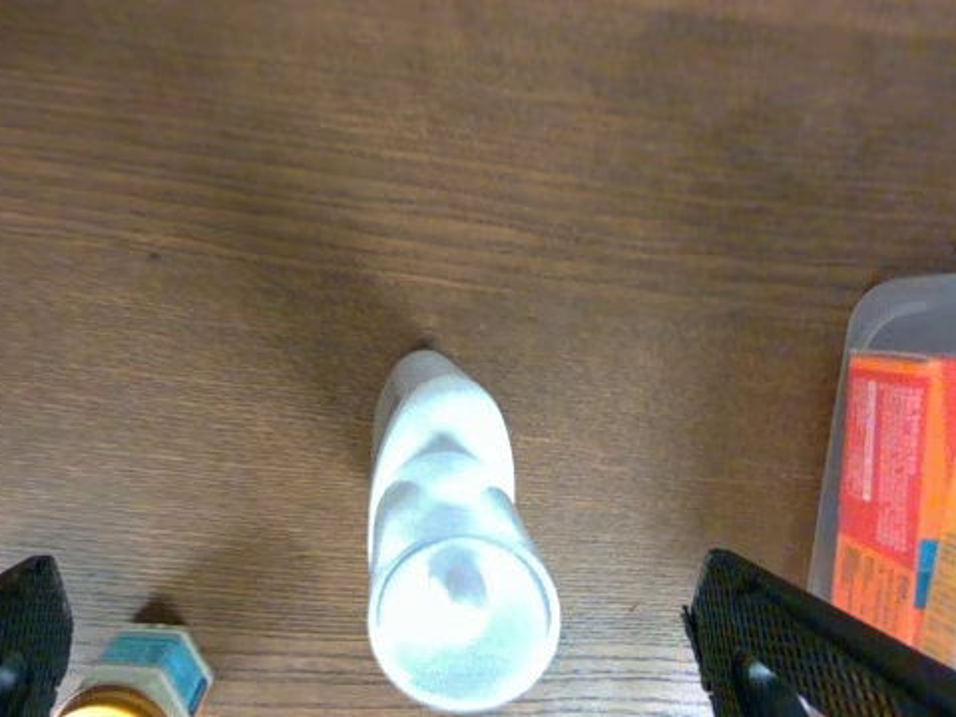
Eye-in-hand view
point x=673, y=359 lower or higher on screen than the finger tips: higher
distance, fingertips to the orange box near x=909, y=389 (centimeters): 20
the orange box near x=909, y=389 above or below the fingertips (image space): above
